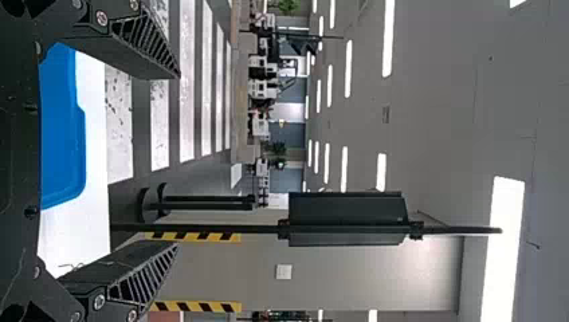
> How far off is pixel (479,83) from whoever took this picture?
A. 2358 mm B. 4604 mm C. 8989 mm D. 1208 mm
A
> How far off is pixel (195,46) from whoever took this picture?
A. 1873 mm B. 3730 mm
B
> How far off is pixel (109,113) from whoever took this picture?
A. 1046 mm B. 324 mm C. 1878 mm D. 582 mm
C
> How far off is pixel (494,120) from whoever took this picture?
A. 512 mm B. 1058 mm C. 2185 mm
C
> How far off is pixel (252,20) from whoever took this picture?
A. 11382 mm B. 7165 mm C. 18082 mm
B
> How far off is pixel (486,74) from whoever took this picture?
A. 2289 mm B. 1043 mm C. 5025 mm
A
